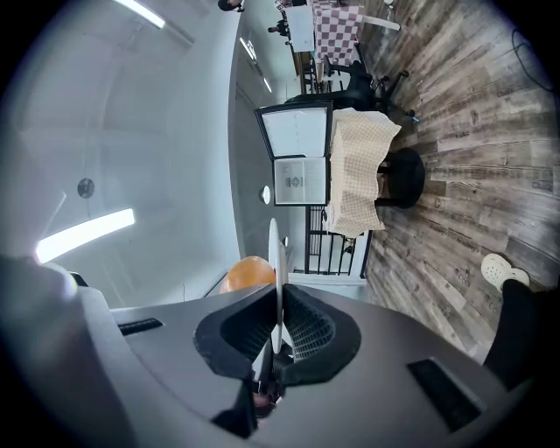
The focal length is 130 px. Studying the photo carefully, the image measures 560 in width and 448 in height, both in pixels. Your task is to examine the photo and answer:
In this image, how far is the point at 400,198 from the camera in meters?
1.06

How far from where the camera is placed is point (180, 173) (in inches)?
83.71

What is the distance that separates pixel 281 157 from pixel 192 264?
110.03 inches

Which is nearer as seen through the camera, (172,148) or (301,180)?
(301,180)

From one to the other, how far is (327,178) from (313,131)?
39.0cm

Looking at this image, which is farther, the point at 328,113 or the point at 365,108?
the point at 365,108

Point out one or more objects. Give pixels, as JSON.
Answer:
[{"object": "plate", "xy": [276, 263]}]

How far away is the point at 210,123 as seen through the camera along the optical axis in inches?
70.79

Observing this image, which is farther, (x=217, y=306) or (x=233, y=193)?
(x=233, y=193)

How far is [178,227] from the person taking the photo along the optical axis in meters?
2.41

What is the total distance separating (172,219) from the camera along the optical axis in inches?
90.84

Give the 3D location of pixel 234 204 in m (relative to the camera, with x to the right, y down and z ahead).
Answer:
(-0.790, -0.277, 2.130)

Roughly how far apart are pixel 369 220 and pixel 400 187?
0.79m

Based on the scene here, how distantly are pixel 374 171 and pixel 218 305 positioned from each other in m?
0.85

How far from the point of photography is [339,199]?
2.478ft

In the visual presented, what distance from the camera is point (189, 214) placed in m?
2.32

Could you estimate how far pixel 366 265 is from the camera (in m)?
1.86

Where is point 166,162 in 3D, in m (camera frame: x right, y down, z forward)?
(-2.333, -1.193, 2.065)
